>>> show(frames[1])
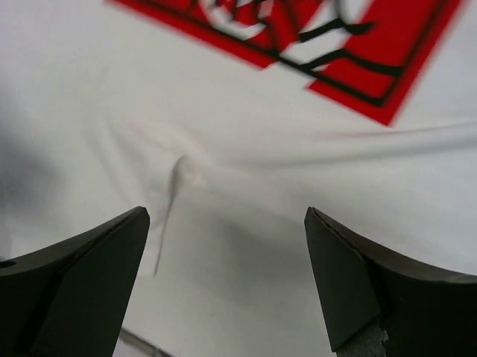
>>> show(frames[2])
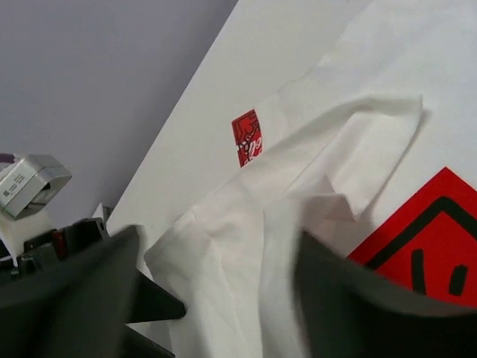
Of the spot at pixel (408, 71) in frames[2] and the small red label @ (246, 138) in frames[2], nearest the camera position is the spot at pixel (408, 71) in frames[2].
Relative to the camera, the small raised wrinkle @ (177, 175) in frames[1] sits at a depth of 260 millimeters.
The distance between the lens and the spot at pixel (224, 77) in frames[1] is 235 millimeters.
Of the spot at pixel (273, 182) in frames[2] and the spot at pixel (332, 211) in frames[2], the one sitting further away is the spot at pixel (273, 182) in frames[2].
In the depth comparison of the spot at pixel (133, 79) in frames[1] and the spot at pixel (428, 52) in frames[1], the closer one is the spot at pixel (428, 52) in frames[1].
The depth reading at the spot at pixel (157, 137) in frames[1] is 258 millimeters.
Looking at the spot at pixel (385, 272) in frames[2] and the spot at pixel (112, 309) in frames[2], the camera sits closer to the spot at pixel (112, 309) in frames[2].
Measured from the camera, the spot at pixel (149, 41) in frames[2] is 530 millimeters away.
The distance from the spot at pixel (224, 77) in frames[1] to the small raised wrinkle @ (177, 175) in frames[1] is 92 millimeters.
